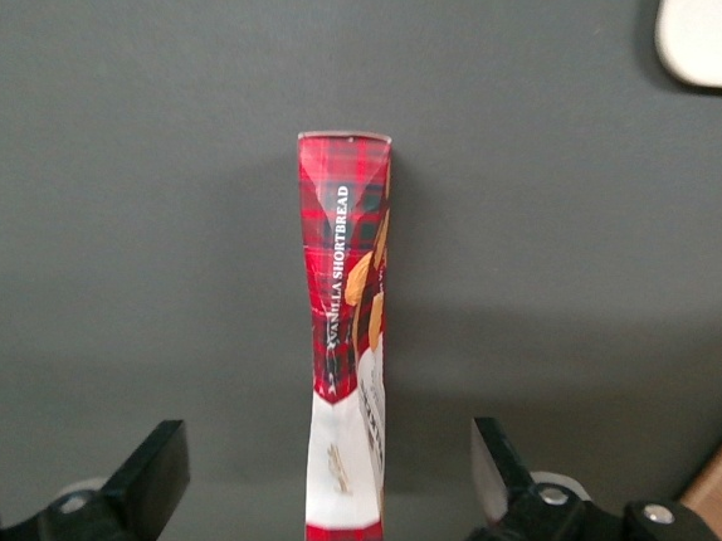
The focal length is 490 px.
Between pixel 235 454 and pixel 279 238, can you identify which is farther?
pixel 235 454

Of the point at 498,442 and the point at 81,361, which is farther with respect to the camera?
the point at 81,361

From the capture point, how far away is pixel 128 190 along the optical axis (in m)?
0.316

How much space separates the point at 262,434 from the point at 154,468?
23.4 cm

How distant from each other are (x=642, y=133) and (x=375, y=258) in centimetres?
20.4

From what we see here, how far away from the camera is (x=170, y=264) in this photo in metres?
0.325

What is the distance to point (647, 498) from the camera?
1.166ft

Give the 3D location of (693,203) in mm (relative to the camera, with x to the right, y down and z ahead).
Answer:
(216, -44, 315)

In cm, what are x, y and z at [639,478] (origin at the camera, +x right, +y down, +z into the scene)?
(20.3, 15.1, 35.3)

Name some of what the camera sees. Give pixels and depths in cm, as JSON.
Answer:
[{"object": "box", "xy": [344, 274], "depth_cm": 21.1}]

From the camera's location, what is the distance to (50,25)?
0.970 ft

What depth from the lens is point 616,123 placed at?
12.02 inches

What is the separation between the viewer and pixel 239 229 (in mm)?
320

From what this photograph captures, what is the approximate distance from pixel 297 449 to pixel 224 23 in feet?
0.944

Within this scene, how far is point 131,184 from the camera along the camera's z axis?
315 mm

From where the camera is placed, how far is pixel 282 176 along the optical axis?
12.33 inches

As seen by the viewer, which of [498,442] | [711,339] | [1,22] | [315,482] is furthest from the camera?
[711,339]

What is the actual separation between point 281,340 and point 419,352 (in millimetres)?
95
